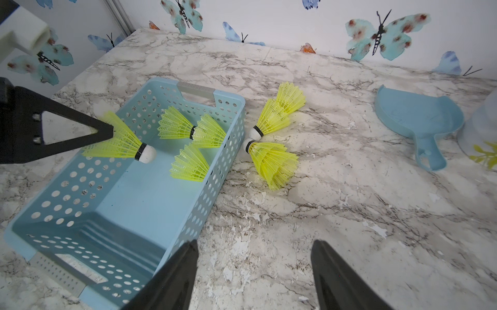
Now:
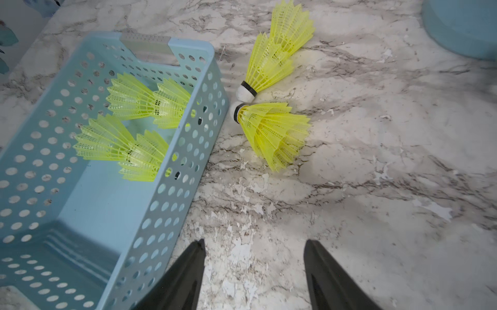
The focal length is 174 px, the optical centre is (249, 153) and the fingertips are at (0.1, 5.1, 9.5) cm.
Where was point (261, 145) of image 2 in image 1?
[264, 170]
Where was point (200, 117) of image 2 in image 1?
[230, 143]
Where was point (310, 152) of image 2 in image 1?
[297, 180]
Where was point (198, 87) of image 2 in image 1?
[234, 123]
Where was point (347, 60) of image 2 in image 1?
[326, 123]
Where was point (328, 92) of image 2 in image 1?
[312, 142]
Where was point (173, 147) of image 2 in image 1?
[212, 160]
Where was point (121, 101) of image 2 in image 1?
[168, 124]
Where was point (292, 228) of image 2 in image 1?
[280, 233]
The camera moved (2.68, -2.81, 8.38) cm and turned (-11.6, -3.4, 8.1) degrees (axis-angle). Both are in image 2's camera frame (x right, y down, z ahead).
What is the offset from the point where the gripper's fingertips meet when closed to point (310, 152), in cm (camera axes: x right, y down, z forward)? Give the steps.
Match in image 1: (297, 180)
Lens distortion: small, but non-square pixels can throw off triangulation
Depth by eye ≈ 21.4 cm
Right of the camera = (x - centre x) * depth / focal length = (310 - 249) * 21.4 / 174 = 7.5 cm
Down from the camera = (y - centre y) * depth / focal length = (152 - 153) * 21.4 / 174 = -0.1 cm
Offset = (right, down, depth) - fingertips = (7.5, -0.1, 21.4) - (0.1, 5.1, 9.5) = (7.4, -5.2, 11.9) cm
Between the fingers? no
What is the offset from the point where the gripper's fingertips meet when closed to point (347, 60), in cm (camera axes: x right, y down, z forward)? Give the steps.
Match in image 1: (326, 123)
Lens distortion: small
With the camera's turn undone = (326, 123) rotated by (11.6, 3.4, -8.1) degrees = (336, 71)
Parallax in x = 336 - 347 = -11 px
Pixels from centre = 336 - 249 = 87 px
Depth = (focal length * move right - pixels from centre * move ahead) / parallax = (174 * 2.68 - 87 * 8.38) / (-11) = (466.32 - 729.06) / (-11) = -262.74 / (-11) = 23.9 cm
Right of the camera ≈ 13.4 cm
Down from the camera ≈ -12.0 cm
Offset = (right, down, depth) - fingertips = (13.4, -12.0, 23.9) - (0.1, 5.1, 9.5) = (13.3, -17.1, 14.4) cm
Between the fingers? no
